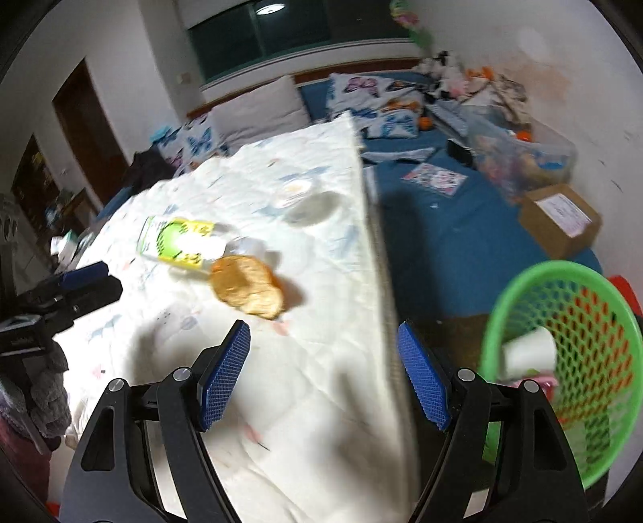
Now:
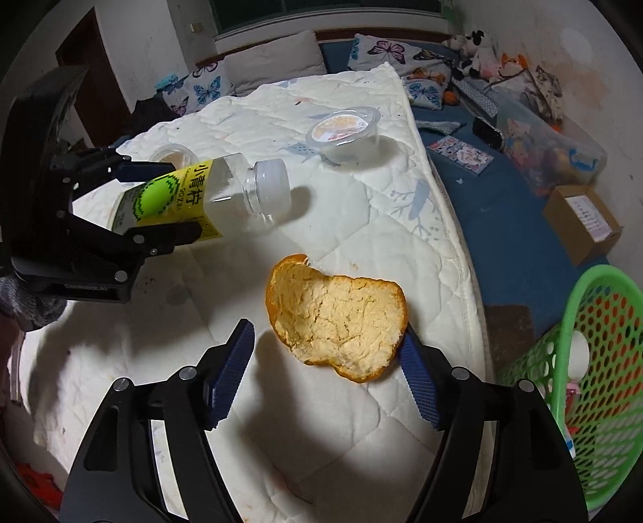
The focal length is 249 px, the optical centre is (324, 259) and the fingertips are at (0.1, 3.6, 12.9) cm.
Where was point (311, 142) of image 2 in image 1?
[272, 208]
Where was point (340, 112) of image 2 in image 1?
[295, 179]
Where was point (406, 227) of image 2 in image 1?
[336, 264]
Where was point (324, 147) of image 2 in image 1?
[281, 211]
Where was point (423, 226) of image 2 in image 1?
[347, 262]
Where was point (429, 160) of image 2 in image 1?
[369, 205]
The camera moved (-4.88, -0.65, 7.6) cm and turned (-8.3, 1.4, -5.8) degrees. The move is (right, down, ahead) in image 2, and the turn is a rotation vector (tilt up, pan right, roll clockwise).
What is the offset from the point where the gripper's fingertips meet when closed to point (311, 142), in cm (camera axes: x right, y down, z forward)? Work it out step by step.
Match in image 1: (272, 208)
Lens distortion: small
Corrected for the turn = (272, 208) rotated by (8.3, -1.4, 5.8) degrees = (271, 163)
Disparity in x = 271 - 311 = -40 px
Pixels from centre = 271 - 324 = -53 px
Depth = (focal length * move right - pixels from centre * move ahead) / disparity = (249 * (-4.88) - (-53) * 7.6) / (-40) = (-1215.12 - (-402.8)) / (-40) = -812.32 / (-40) = 20.3 cm
Right of the camera ≈ -1.1 cm
Down from the camera ≈ -10.3 cm
Offset = (right, down, depth) - fingertips = (-1.1, -10.3, 20.3) - (0.1, 3.6, 12.9) = (-1.2, -13.9, 7.4) cm
Between the fingers? no
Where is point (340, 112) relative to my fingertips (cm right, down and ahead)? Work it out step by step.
Match in image 1: (295, 179)
Lens distortion: too large to triangulate
Depth ≈ 21.5 cm
Right of the camera ≈ 1.7 cm
Down from the camera ≈ -14.5 cm
Offset = (right, down, depth) - fingertips = (1.7, -14.5, 21.5) - (0.1, 3.6, 12.9) = (1.6, -18.1, 8.6) cm
Between the fingers? no
